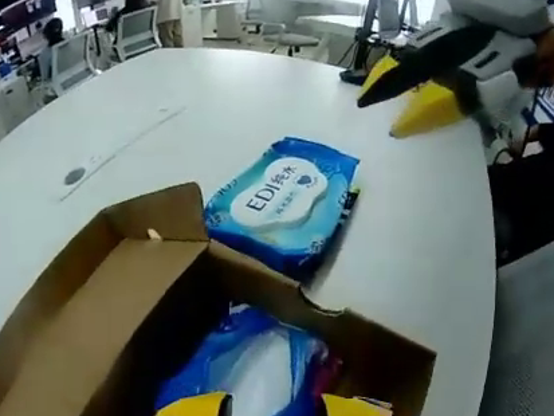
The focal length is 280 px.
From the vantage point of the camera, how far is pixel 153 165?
1.223ft

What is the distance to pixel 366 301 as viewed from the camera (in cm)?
24.1

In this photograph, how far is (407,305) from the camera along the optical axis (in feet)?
0.78

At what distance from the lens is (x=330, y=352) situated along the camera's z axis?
0.16m

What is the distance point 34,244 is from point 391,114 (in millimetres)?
654

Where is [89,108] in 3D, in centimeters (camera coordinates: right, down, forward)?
(-45.4, -27.4, 56.0)

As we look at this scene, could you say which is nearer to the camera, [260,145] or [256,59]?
[260,145]

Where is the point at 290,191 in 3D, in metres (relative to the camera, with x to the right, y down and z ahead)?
(0.013, -0.016, 0.275)

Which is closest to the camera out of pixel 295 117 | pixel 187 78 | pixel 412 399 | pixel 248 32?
pixel 412 399

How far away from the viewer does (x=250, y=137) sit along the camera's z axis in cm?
42.2

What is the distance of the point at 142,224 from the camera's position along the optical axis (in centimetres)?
22.1

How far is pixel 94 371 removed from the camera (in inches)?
4.27

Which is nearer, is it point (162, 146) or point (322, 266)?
point (322, 266)

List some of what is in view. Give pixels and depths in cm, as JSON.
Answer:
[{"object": "open box", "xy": [74, 358], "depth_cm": 12.4}, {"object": "wipes pack", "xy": [282, 200], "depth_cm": 26.6}]

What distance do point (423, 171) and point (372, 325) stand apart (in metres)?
0.34

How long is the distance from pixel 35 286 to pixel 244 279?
0.666 ft

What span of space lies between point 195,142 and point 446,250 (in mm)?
373

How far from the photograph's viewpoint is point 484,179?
41.8 cm
